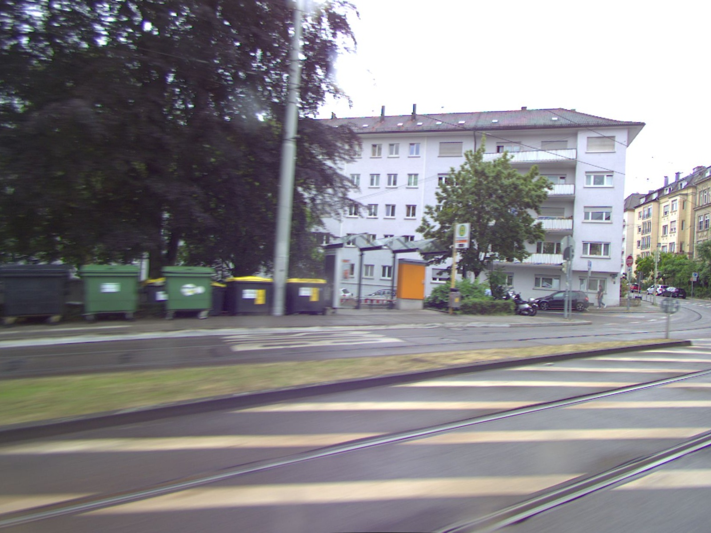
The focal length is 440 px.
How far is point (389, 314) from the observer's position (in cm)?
1532

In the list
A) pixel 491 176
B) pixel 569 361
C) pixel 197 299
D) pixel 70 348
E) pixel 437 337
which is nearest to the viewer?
pixel 569 361

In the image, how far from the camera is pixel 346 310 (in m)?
15.8

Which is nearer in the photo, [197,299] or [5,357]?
[5,357]

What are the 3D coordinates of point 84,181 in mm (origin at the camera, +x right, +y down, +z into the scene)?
(-7833, -2354, 13334)

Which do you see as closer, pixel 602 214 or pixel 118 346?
pixel 118 346

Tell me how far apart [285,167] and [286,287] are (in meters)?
3.80

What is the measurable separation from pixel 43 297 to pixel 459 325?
36.9 feet

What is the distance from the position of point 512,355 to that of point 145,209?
12.6 meters

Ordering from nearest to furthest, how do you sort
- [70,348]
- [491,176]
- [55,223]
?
[70,348], [55,223], [491,176]

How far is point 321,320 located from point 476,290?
9476mm

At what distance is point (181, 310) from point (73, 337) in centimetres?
284

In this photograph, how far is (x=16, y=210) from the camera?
11872 millimetres

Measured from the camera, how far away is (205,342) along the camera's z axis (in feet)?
32.3

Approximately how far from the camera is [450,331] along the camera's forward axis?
1232 cm

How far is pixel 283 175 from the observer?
14.4 metres

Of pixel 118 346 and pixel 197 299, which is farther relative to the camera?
pixel 197 299

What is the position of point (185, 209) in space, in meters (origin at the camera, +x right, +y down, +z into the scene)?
(-5.06, -1.63, 13.55)

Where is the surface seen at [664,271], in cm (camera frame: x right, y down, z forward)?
(4786, 79, 6440)

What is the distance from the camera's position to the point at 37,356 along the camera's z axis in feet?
27.0

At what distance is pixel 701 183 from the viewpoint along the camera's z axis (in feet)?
202

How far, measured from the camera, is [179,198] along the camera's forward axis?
13430mm

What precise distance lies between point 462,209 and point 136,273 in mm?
17725
